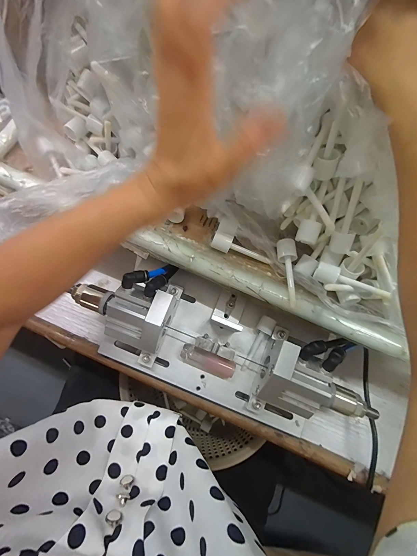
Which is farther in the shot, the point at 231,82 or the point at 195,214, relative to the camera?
the point at 195,214

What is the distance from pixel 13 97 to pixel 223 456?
22.44 inches

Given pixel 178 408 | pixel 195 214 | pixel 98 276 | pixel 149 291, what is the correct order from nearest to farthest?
1. pixel 149 291
2. pixel 195 214
3. pixel 98 276
4. pixel 178 408

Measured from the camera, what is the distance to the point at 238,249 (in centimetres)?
30.0

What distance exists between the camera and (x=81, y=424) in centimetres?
22.7

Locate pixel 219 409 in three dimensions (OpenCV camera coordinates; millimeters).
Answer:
(15, 167, 329)

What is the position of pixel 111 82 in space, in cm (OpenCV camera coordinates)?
(-8.5, -17.1, 22.6)

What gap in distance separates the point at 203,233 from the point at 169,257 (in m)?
0.06

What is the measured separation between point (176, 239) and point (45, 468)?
9.17 inches

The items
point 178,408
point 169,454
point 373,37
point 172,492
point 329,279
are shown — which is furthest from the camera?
point 178,408

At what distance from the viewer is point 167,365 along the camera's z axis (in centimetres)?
33.2

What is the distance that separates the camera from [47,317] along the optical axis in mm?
371

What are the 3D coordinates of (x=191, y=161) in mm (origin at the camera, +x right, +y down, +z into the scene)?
(-11, -74, 163)

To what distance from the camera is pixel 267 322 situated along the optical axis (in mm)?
335

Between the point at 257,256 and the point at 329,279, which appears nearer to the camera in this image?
the point at 329,279

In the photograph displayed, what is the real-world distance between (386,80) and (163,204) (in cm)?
16.1

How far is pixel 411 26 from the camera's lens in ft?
0.51

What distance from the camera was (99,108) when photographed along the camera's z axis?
0.991 ft

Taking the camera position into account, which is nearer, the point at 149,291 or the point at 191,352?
the point at 149,291

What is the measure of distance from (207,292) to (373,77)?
0.26 meters

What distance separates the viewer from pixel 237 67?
0.555ft

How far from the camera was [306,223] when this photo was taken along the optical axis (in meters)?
0.26
